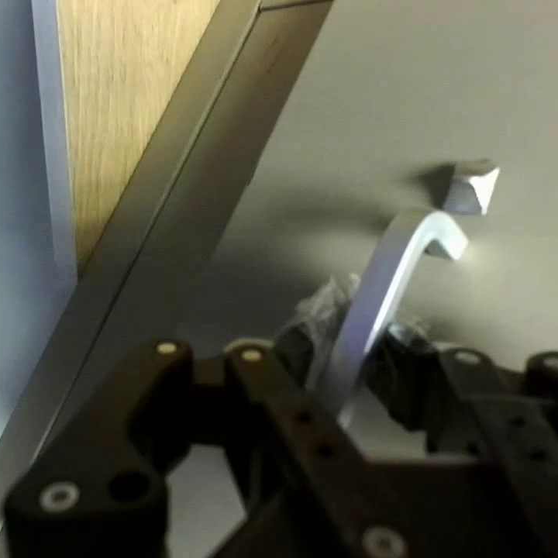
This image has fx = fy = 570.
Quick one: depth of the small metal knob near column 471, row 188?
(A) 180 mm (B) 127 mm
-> (A)
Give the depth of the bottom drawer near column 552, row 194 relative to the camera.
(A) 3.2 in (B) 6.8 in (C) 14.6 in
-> (B)
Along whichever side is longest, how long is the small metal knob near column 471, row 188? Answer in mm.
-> 20 mm
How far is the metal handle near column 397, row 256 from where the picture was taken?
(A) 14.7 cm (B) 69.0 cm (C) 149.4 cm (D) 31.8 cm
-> (A)
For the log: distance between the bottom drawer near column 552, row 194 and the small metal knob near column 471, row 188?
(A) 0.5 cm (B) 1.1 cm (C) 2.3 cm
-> (C)
